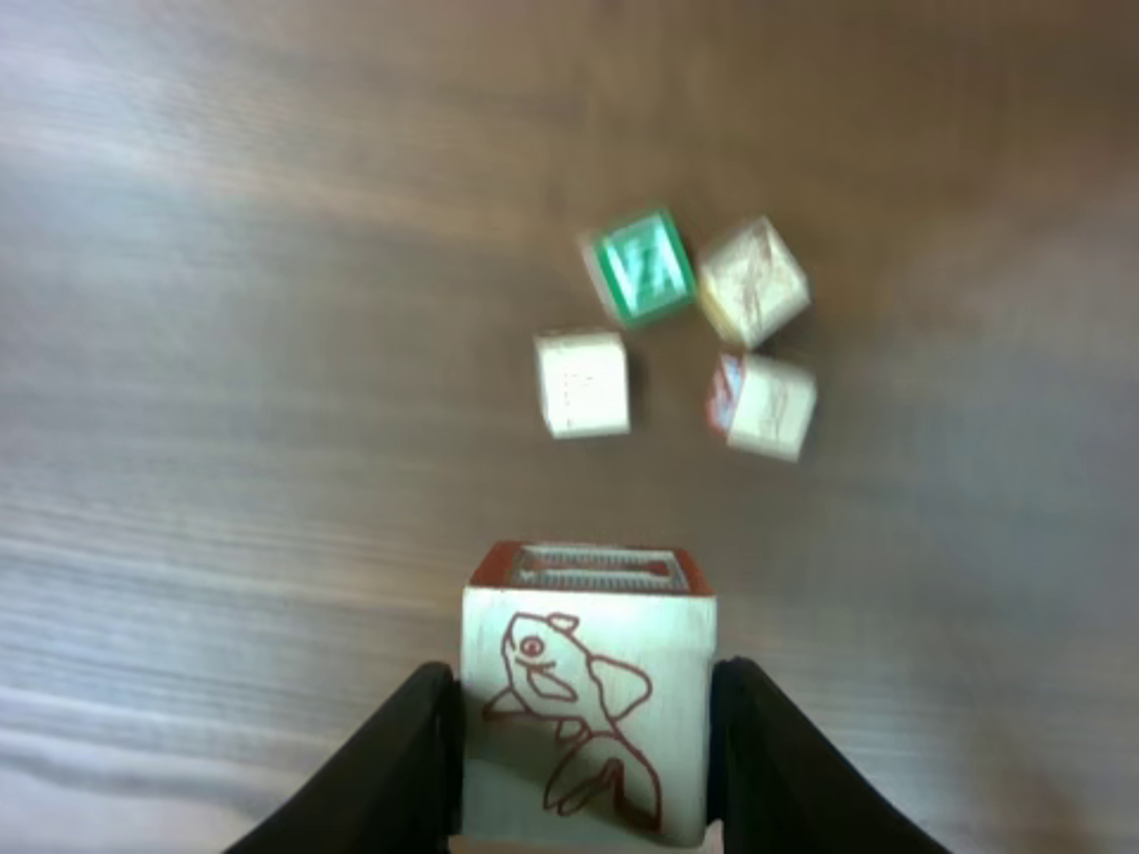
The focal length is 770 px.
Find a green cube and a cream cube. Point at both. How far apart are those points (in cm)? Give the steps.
Green cube: pixel (639, 262), depth ≈ 27.2 cm
Cream cube: pixel (584, 615), depth ≈ 8.7 cm
Gap across the image ≈ 8.2 cm
Depth gap = 27.2 − 8.7 = 18.5 cm
Total distance = √(gap across the image² + depth gap²) = √(8.2² + 18.5²) = 20.2 cm
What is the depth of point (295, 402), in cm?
29.5
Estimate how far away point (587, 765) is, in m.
0.09
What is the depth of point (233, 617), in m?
0.31
